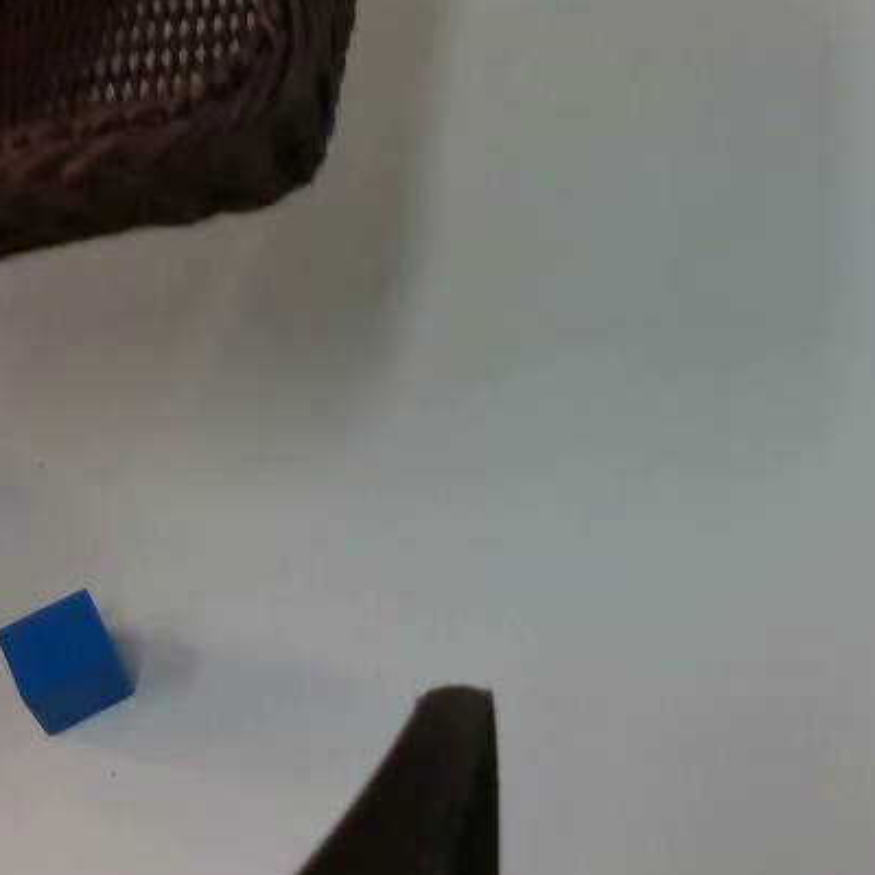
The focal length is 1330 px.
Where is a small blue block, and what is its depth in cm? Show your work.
Position in the image: (64, 663)
Edges: (38, 610), (95, 716)
Size in pixels = √((95 - 38)² + (716 - 610)²) = 120 px
Physical size ≈ 3.9 cm
Depth = focal length × physical size / size in pixels = 1330 × 3.9 / 120 = 43.2 cm
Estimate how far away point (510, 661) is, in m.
0.43
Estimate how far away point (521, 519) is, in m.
0.47
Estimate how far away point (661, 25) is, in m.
0.67
